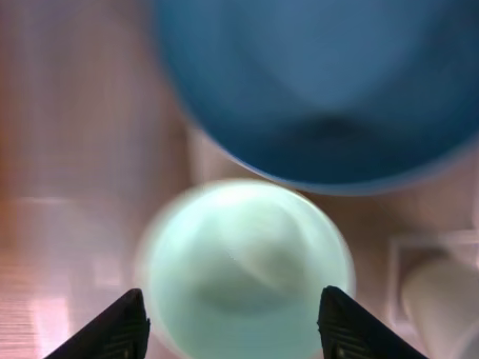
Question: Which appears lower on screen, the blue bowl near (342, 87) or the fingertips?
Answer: The fingertips

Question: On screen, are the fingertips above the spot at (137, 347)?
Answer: Yes

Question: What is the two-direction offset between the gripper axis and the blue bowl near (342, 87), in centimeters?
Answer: Right by 6.8 centimeters and up by 3.2 centimeters

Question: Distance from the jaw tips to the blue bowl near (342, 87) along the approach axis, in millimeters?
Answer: About 152 millimeters

